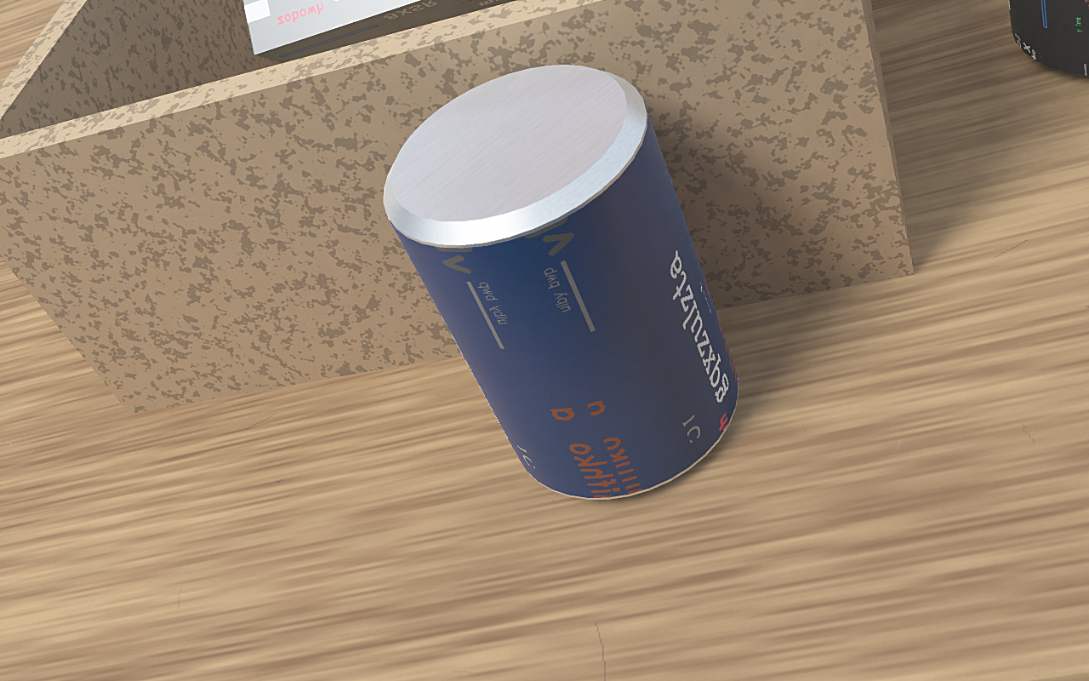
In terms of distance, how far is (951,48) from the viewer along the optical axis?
47.6 centimetres

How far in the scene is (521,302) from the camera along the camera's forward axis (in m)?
0.315

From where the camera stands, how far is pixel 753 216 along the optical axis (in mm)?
387

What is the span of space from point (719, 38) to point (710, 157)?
4.0cm

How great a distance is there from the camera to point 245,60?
0.595m

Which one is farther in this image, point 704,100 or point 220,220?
point 220,220

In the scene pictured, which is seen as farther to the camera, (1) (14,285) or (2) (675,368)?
(1) (14,285)

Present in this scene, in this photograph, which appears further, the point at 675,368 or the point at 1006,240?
the point at 1006,240

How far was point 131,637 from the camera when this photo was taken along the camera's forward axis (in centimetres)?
40.0

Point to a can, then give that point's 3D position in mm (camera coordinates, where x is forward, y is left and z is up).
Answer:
(567, 277), at (311, -6, 16)

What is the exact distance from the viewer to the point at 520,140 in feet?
1.059

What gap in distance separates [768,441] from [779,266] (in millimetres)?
63

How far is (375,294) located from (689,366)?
0.130 meters

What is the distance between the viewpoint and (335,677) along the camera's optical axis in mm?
360

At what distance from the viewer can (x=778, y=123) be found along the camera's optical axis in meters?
0.363

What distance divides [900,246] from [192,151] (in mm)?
225

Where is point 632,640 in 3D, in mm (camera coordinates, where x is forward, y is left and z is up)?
(335, -24, -81)

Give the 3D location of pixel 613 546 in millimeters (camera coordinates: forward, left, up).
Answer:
(360, -20, -60)
